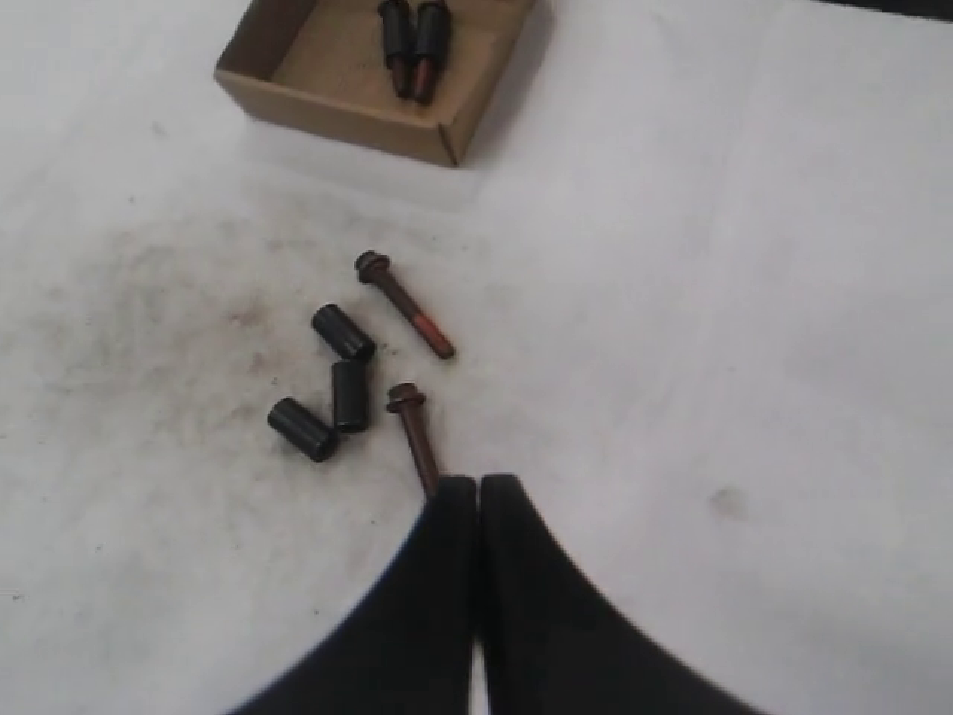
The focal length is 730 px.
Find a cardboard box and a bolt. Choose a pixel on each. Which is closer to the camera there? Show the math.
Cardboard box: at (303, 60), depth: about 48.1 cm
Bolt: at (373, 267), depth: about 39.5 cm
Compare the depths: 39.5 < 48.1
Answer: bolt
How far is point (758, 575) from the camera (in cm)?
31.2
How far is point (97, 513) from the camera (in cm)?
38.2
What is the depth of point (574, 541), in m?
0.332
